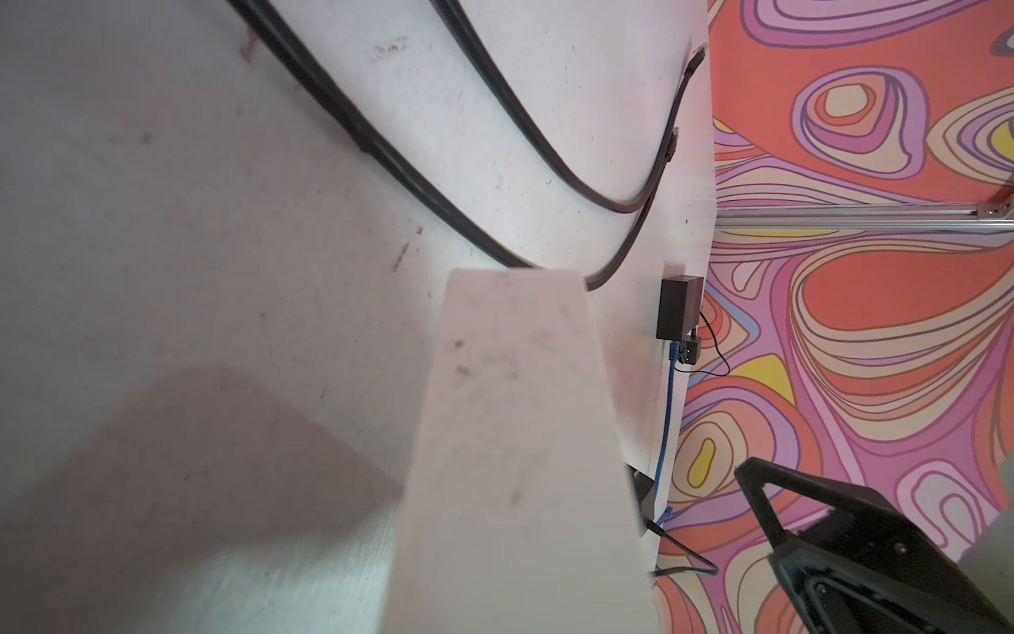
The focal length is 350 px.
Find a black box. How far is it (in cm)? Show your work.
Pixel: (681, 296)
Edge pixels: (676, 340), (683, 276)
Size in pixels = sqrt((683 - 676)**2 + (340 - 276)**2) = 64 px
Actual size ~ 7.0 cm
Depth = focal length * actual size / size in pixels = 350 * 7.0 / 64 = 38.3 cm
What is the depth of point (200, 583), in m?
0.08
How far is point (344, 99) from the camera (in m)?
0.09
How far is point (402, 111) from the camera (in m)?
0.11
